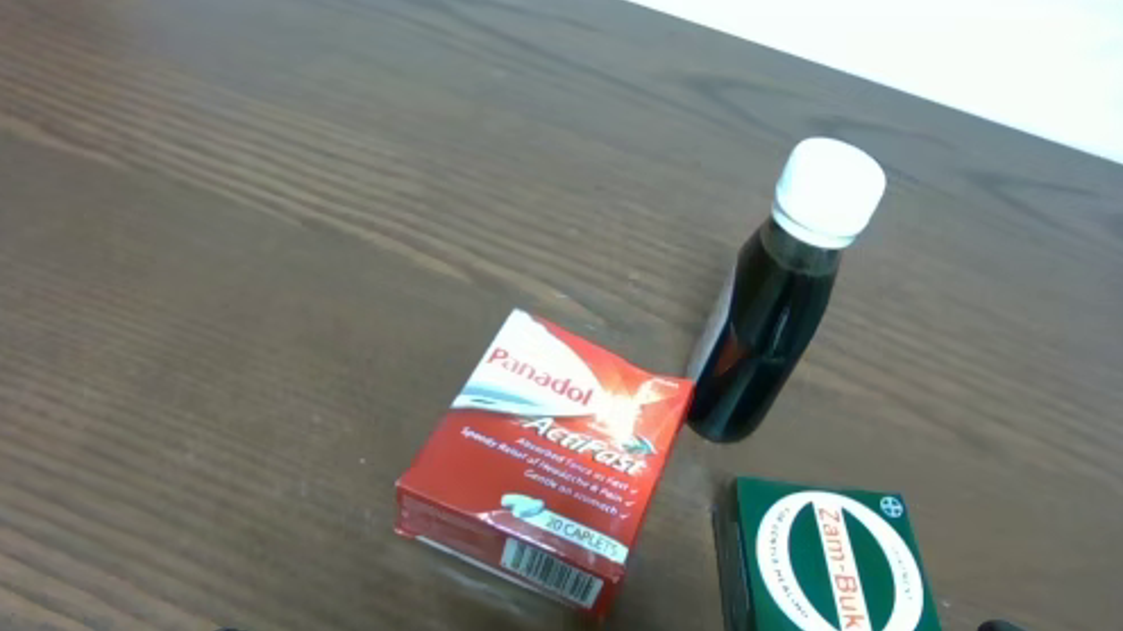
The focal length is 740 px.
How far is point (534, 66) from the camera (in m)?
0.45
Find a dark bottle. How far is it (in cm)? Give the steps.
Location: (770, 305)
Edge pixels: (705, 437), (848, 146)
Span in the image = sqrt((848 - 705)^2 + (437 - 146)^2) = 324 px
True span ≈ 11.4 cm
Depth = focal length * true span / span in the image = 740 * 11.4 / 324 = 26.0 cm
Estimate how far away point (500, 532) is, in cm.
21.4
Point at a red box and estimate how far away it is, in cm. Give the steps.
Location: (529, 482)
Edge pixels: (445, 417), (648, 501)
Span in the image = sqrt((648 - 445)^2 + (501 - 417)^2) = 220 px
True span ≈ 6.9 cm
Depth = focal length * true span / span in the image = 740 * 6.9 / 220 = 23.2 cm
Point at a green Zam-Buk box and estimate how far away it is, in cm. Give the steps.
Location: (831, 623)
Edge pixels: (723, 581), (931, 591)
Span in the image = sqrt((931 - 723)^2 + (591 - 581)^2) = 208 px
True span ≈ 6.6 cm
Depth = focal length * true span / span in the image = 740 * 6.6 / 208 = 23.5 cm
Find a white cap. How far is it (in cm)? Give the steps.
Location: (831, 180)
Edge pixels: (803, 241), (851, 145)
Span in the image = sqrt((851 - 803)^2 + (241 - 145)^2) = 107 px
True span ≈ 3.4 cm
Depth = focal length * true span / span in the image = 740 * 3.4 / 107 = 23.5 cm
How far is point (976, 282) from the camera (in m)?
0.40
